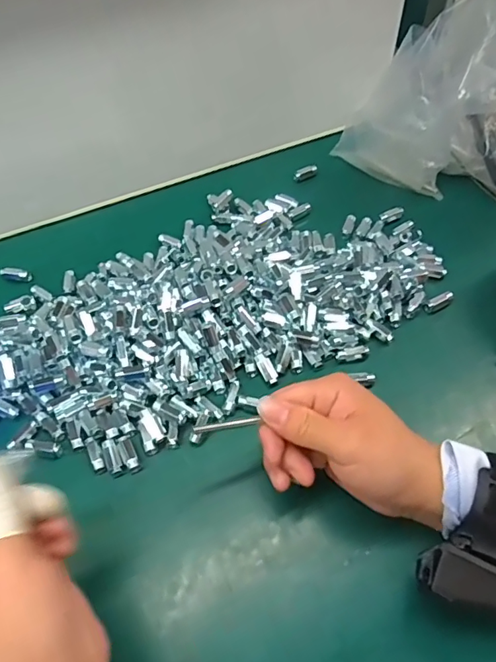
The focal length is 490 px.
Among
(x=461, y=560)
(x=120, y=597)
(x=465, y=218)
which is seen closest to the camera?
(x=461, y=560)

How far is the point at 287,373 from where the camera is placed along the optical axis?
42.4 cm

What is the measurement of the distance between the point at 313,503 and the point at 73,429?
0.643 ft

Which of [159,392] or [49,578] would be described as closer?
[49,578]

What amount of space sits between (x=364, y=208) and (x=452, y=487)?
1.045 ft

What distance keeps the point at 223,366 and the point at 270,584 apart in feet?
0.550

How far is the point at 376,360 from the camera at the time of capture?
0.430m

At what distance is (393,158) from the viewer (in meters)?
0.531

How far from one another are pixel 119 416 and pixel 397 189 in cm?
38.4

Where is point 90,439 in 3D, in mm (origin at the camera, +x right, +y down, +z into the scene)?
(-123, 85, 386)

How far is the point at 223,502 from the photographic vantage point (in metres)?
0.368

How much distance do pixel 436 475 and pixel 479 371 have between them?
0.155m

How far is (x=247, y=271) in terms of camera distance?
0.443 m

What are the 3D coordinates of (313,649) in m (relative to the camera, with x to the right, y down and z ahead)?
(0.041, 0.199, 0.308)

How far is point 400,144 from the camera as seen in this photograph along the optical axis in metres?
0.514

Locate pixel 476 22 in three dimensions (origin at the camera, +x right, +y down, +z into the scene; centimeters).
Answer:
(22.7, -30.6, 48.9)

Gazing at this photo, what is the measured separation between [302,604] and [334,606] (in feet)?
0.070

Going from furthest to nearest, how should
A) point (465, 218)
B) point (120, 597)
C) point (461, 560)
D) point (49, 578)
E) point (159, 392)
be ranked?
point (465, 218) > point (159, 392) > point (120, 597) > point (461, 560) > point (49, 578)

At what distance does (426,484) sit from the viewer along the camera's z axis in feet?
0.979

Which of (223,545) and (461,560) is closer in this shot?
(461,560)

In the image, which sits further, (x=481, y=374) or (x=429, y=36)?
(x=429, y=36)

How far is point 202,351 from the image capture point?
41.2 centimetres

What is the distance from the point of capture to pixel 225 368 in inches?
16.33
